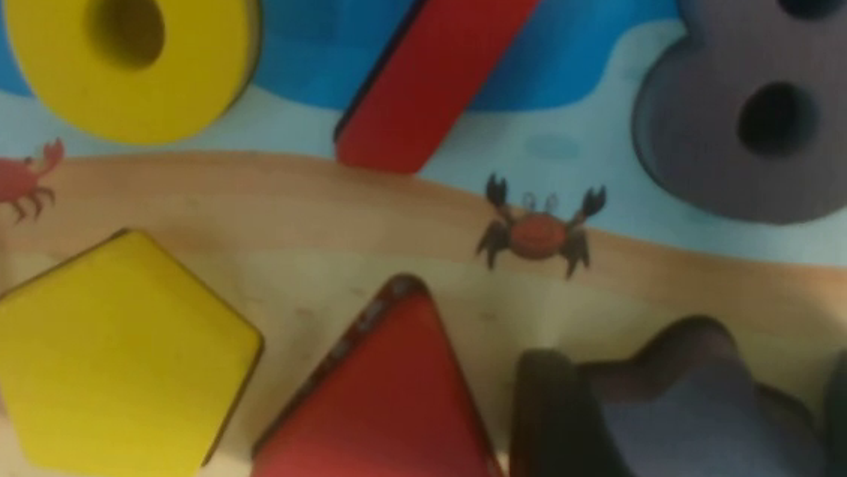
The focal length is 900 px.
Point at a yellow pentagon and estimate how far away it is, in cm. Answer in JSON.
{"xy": [120, 359], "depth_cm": 12.1}
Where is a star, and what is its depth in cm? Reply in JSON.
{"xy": [727, 456], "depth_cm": 11.5}
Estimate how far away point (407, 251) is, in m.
0.119
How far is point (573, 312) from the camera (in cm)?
12.0
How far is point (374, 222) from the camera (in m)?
0.118
